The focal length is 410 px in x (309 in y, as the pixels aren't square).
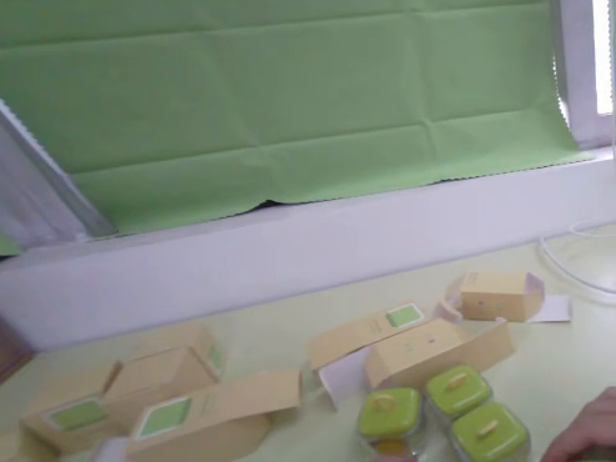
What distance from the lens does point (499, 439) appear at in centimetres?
25.4

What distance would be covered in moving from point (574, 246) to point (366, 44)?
463 mm

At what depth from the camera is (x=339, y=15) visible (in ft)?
1.712

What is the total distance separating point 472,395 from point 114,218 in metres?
0.619

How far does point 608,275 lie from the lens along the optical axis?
411 millimetres

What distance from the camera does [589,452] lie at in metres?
0.247

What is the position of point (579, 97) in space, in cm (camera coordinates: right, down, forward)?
(39.3, -27.0, 50.9)

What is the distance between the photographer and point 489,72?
534mm

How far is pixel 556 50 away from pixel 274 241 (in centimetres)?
54.4

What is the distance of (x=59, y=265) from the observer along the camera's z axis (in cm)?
68.4

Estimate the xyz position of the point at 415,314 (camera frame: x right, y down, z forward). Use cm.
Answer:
(10.3, 11.3, 41.3)

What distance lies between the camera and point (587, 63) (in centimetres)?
48.2

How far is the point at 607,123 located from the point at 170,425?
700 mm

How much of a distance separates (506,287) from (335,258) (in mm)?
243

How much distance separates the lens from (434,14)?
50.4cm

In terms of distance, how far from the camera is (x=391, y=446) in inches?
12.29

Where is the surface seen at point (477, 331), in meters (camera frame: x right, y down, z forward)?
(0.147, 0.124, 0.357)
